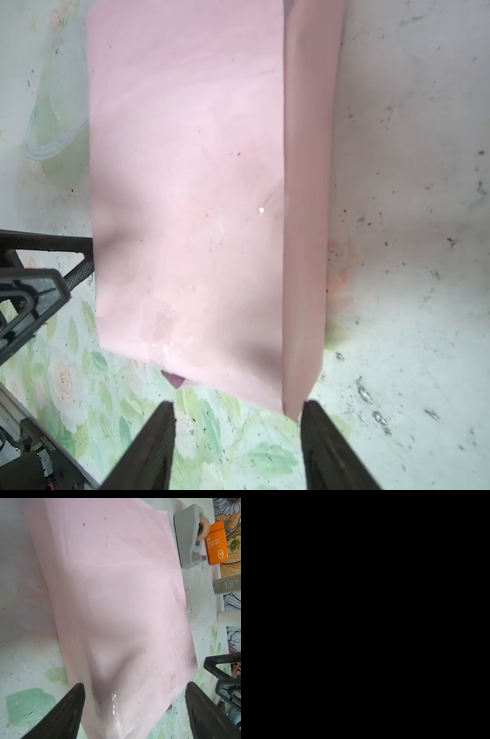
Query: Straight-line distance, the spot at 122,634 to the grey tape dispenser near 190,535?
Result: 29.2 centimetres.
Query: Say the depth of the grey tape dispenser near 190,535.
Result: 27.7 centimetres.
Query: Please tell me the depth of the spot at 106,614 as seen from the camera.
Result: 10.1 centimetres.
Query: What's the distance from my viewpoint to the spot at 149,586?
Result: 12.3 centimetres.
